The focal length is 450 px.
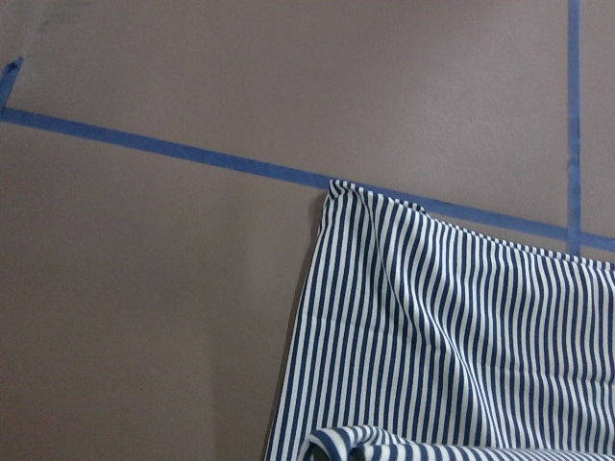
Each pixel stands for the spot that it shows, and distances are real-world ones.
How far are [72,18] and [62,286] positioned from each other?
0.190 m

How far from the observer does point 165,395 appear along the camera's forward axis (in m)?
0.262

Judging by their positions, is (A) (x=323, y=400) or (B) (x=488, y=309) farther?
(B) (x=488, y=309)

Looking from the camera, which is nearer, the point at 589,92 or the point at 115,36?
the point at 115,36

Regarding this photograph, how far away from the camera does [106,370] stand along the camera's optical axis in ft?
0.857

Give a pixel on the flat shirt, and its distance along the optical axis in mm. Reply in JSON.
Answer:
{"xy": [461, 317], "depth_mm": 289}

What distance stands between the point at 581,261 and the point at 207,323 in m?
0.256

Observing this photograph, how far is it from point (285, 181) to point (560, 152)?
0.206 meters

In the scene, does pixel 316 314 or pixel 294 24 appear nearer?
pixel 316 314

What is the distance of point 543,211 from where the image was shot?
31.8 cm

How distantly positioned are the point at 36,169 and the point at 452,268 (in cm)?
27.6

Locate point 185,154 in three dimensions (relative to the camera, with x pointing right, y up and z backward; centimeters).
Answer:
(-8.1, 5.3, -29.9)

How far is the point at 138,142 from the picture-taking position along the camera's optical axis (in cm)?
29.7

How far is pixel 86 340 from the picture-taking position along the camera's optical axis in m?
0.264

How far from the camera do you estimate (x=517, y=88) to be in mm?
340

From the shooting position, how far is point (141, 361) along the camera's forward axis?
264 mm

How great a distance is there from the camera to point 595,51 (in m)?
0.357

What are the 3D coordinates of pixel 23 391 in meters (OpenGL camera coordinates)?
(-0.163, -0.091, -0.254)
